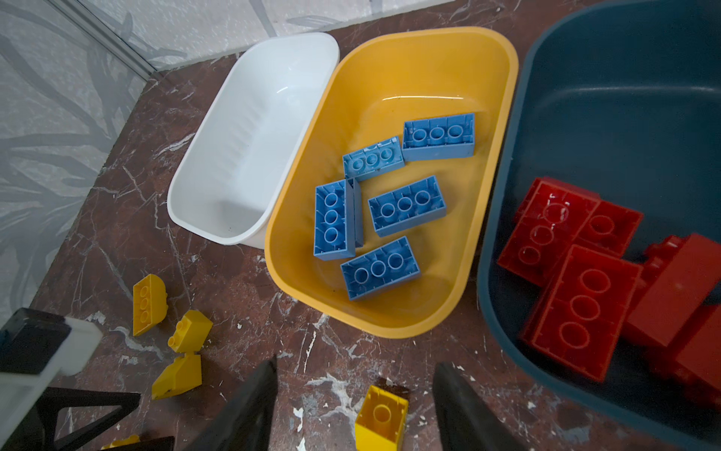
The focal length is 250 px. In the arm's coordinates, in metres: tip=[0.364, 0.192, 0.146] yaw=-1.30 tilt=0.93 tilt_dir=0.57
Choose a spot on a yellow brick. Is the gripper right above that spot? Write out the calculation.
Yellow brick: at (381, 417)
Spot straight below the gripper: (410, 355)
Gap right in the image ≈ -0.022 m
Gap up in the image ≈ -0.038 m
Image right, in the arm's axes = (cos(yaw), sin(yaw)) = (cos(-1.30), sin(-1.30)) = (0.267, -0.964)
Image up, in the arm's axes = (-sin(yaw), cos(yaw)) = (0.964, 0.267)
Move = gap right × image right + gap up × image up = -0.022 × (0.267, -0.964) + (-0.038) × (0.964, 0.267) = (-0.043, 0.011) m
Target = tip + move = (0.364, 0.192) + (-0.043, 0.011) = (0.321, 0.203) m
Length of the move = √((-0.043)² + 0.011²) = 0.044 m
Lined up (within 0.02 m)? 0.044 ≥ 0.02, so no
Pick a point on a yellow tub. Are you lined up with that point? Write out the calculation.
Yellow tub: at (411, 76)
Spot straight below the gripper: (410, 355)
Gap right in the image ≈ 0.033 m
Gap up in the image ≈ 0.250 m
Image right, in the arm's axes = (cos(yaw), sin(yaw)) = (cos(-1.30), sin(-1.30)) = (0.267, -0.964)
Image up, in the arm's axes = (-sin(yaw), cos(yaw)) = (0.964, 0.267)
Move = gap right × image right + gap up × image up = 0.033 × (0.267, -0.964) + 0.250 × (0.964, 0.267) = (0.250, 0.035) m
Target = tip + move = (0.364, 0.192) + (0.250, 0.035) = (0.614, 0.227) m
Length of the move = √(0.250² + 0.035²) = 0.252 m
Lined up (within 0.02 m)? 0.252 ≥ 0.02, so no
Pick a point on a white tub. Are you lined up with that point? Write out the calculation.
White tub: at (234, 168)
Spot straight below the gripper: (410, 355)
Gap right in the image ≈ -0.219 m
Gap up in the image ≈ 0.222 m
Image right, in the arm's axes = (cos(yaw), sin(yaw)) = (cos(-1.30), sin(-1.30)) = (0.267, -0.964)
Image up, in the arm's axes = (-sin(yaw), cos(yaw)) = (0.964, 0.267)
Move = gap right × image right + gap up × image up = -0.219 × (0.267, -0.964) + 0.222 × (0.964, 0.267) = (0.156, 0.270) m
Target = tip + move = (0.364, 0.192) + (0.156, 0.270) = (0.520, 0.462) m
Length of the move = √(0.156² + 0.270²) = 0.312 m
Lined up (within 0.02 m)? 0.312 ≥ 0.02, so no
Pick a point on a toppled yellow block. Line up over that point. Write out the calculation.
Toppled yellow block: at (148, 290)
Spot straight below the gripper: (410, 355)
Gap right in the image ≈ -0.319 m
Gap up in the image ≈ 0.070 m
Image right, in the arm's axes = (cos(yaw), sin(yaw)) = (cos(-1.30), sin(-1.30)) = (0.267, -0.964)
Image up, in the arm's axes = (-sin(yaw), cos(yaw)) = (0.964, 0.267)
Move = gap right × image right + gap up × image up = -0.319 × (0.267, -0.964) + 0.070 × (0.964, 0.267) = (-0.018, 0.326) m
Target = tip + move = (0.364, 0.192) + (-0.018, 0.326) = (0.346, 0.518) m
Length of the move = √((-0.018)² + 0.326²) = 0.326 m
Lined up before the move (within 0.02 m)? 0.326 ≥ 0.02, so no
